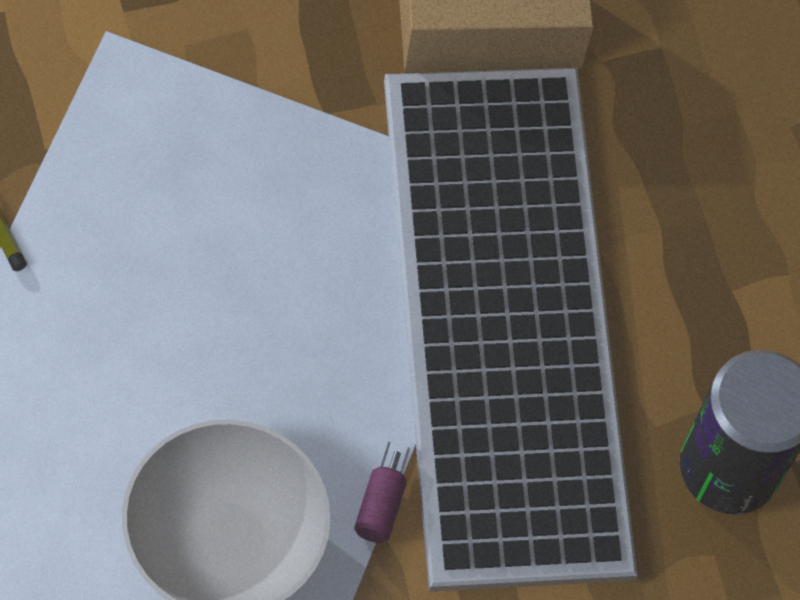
- Let me know whether the keyboard located at [507, 331] exceeds 20 cm in width. Reply YES or NO.
- NO.
